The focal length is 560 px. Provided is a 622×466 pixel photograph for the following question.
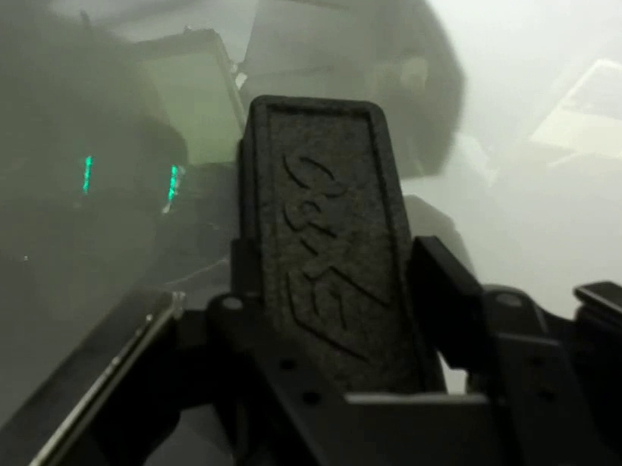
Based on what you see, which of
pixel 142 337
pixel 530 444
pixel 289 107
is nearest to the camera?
pixel 530 444

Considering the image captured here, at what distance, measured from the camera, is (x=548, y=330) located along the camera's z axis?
0.126 metres

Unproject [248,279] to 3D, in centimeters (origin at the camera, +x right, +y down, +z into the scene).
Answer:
(-1.6, 1.2, 13.8)

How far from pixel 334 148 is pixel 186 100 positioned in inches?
2.80

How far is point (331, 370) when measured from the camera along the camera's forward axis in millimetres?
147

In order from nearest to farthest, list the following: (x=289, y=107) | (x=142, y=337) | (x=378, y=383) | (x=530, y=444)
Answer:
1. (x=530, y=444)
2. (x=142, y=337)
3. (x=378, y=383)
4. (x=289, y=107)

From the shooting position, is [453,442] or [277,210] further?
[277,210]

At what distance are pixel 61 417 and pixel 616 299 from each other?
115mm

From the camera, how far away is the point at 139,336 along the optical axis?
108 mm

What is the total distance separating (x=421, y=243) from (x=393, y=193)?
0.022 meters

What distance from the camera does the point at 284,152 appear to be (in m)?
0.182

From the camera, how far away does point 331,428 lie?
81 millimetres

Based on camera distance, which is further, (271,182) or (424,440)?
(271,182)

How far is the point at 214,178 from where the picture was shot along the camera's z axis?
0.204m

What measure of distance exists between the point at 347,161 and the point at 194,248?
0.060m

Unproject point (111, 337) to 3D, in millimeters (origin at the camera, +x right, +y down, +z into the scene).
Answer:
(-40, 21, 108)

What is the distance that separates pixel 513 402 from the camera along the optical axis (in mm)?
91

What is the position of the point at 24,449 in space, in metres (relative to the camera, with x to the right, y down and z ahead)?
(-0.043, 0.032, 0.079)

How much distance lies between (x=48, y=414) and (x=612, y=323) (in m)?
0.110

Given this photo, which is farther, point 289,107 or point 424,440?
point 289,107

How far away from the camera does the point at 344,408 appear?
8.7cm

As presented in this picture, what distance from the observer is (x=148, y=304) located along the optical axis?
0.119m
